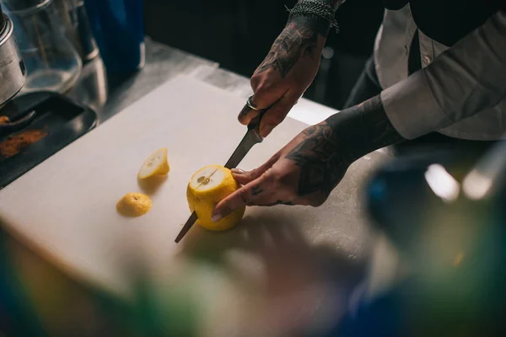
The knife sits 72.2 centimetres from the camera.
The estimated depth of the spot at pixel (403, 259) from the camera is 65.9 centimetres.
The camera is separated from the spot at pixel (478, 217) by 70.8 centimetres.
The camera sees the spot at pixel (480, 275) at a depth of 66.7 centimetres.
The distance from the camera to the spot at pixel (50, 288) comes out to 64.6 centimetres.
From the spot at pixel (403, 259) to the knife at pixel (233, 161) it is 20.7 centimetres.
